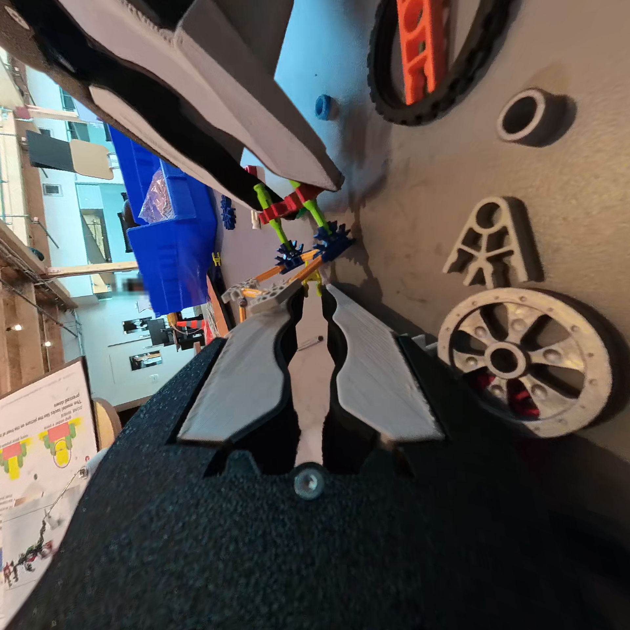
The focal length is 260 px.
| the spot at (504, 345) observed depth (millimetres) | 70 |
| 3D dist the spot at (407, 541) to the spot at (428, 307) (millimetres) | 72 |
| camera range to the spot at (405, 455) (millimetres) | 60 |
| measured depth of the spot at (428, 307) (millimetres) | 97 |
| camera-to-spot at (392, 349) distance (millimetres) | 90 |
